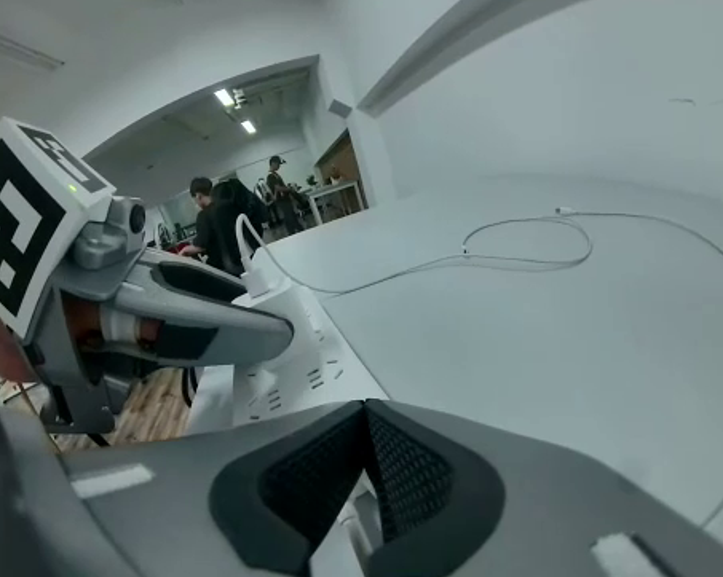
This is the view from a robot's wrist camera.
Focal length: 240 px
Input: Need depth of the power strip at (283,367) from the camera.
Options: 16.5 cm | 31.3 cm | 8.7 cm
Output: 16.5 cm
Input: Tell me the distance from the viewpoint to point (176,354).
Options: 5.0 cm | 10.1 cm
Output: 10.1 cm
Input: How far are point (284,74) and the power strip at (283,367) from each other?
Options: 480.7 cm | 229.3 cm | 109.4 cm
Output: 480.7 cm
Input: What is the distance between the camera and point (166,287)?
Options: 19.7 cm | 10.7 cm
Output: 10.7 cm
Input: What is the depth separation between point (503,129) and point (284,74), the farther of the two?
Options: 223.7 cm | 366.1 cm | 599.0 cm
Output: 223.7 cm
